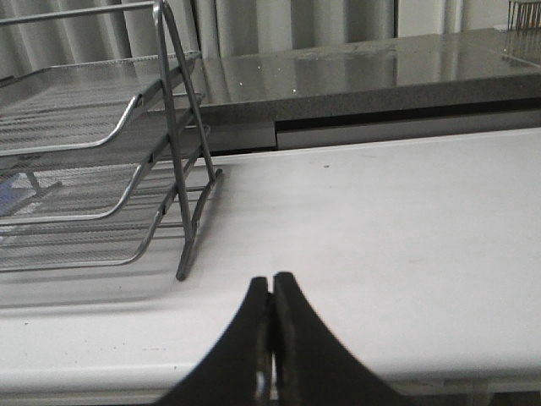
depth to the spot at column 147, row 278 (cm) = 45.5
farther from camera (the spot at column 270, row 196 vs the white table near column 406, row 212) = spot at column 270, row 196
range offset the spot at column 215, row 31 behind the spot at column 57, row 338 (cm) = 87.5
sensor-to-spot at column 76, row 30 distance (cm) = 128.4
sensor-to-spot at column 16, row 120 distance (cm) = 50.1
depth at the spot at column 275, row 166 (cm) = 69.6
